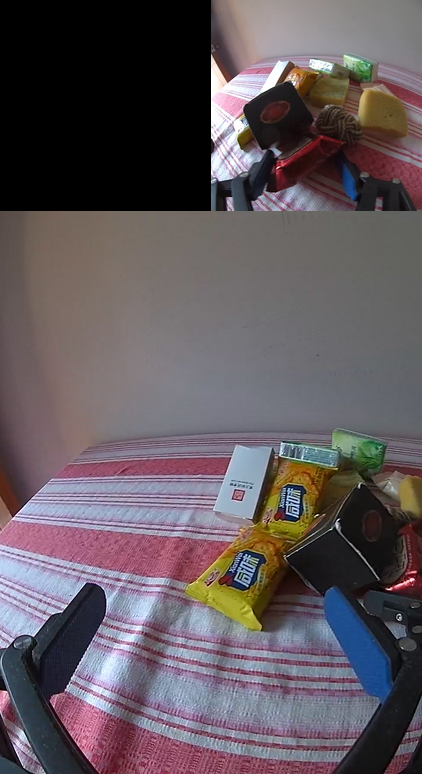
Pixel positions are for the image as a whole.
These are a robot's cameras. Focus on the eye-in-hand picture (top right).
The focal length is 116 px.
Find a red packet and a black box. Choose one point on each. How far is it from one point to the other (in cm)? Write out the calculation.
Red packet: pixel (299, 159), depth ≈ 8.9 cm
Black box: pixel (277, 114), depth ≈ 9.5 cm
Offset across the image ≈ 4.1 cm
Depth offset = 9.5 - 8.9 = 0.6 cm
Distance = √(offset across the image² + depth offset²) = √(4.1² + 0.6²) = 4.1 cm
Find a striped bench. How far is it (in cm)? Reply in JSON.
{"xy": [326, 210], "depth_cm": 8.5}
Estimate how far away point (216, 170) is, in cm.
13.6
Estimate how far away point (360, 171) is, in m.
0.08
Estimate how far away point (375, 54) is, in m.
0.24
